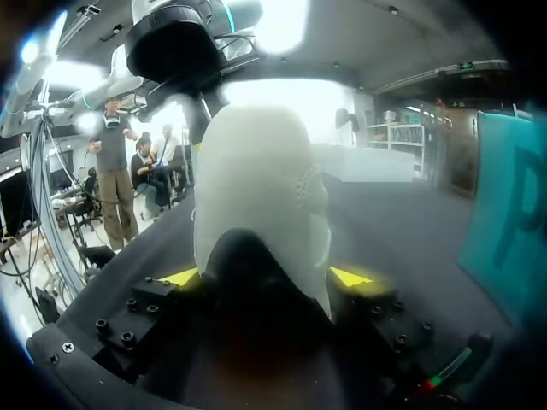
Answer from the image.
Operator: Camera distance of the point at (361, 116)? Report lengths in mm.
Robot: 4269 mm
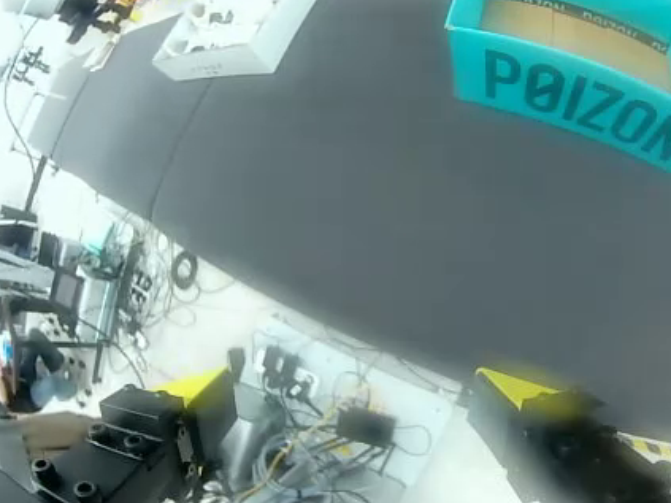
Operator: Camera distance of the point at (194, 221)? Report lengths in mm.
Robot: 625 mm
